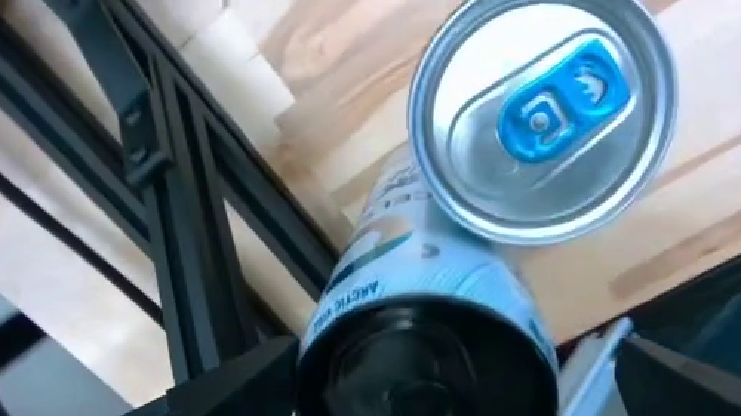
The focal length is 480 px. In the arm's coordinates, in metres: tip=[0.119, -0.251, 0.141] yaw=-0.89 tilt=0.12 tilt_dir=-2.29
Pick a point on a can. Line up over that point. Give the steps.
Can: pixel (427, 397)
Spot straight below the gripper: (458, 354)
Offset right in the picture: about -0.008 m
Offset up in the picture: about -0.002 m
Picture right, in the arm's axes = (cos(yaw), sin(yaw)) = (cos(-0.89), sin(-0.89)) = (0.629, -0.777)
Picture up, in the arm's axes = (-sin(yaw), cos(yaw)) = (0.777, 0.629)
Move = offset right * picture right + offset up * picture up = -0.008 * (0.629, -0.777) + (-0.002) * (0.777, 0.629) = (-0.007, 0.005) m
Goal = tip + move = (0.119, -0.251) + (-0.007, 0.005) = (0.112, -0.246) m
Length of the move = sqrt((-0.007)^2 + 0.005^2) = 0.009 m
Lined up before moving (within 0.02 m)? 0.009 < 0.02, so yes
